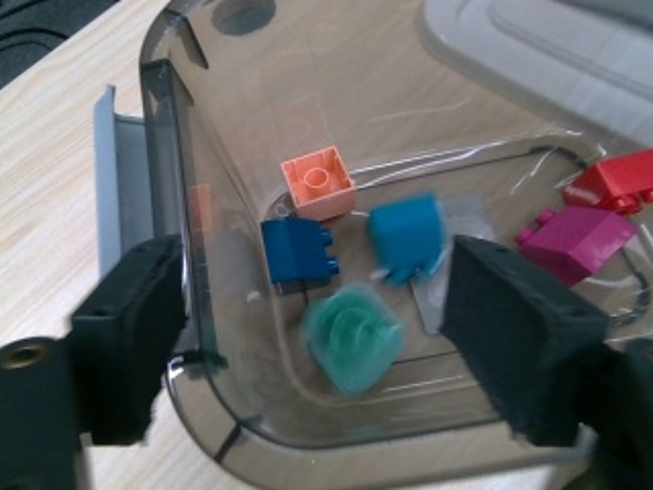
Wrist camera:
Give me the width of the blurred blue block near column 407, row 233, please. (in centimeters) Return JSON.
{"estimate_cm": 3.6}
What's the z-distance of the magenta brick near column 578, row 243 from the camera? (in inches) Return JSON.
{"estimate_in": 7.7}
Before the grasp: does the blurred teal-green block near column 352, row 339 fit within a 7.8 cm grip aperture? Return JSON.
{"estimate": true}
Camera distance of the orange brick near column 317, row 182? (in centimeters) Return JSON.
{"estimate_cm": 23.7}
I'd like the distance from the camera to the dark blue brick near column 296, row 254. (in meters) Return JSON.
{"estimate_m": 0.213}
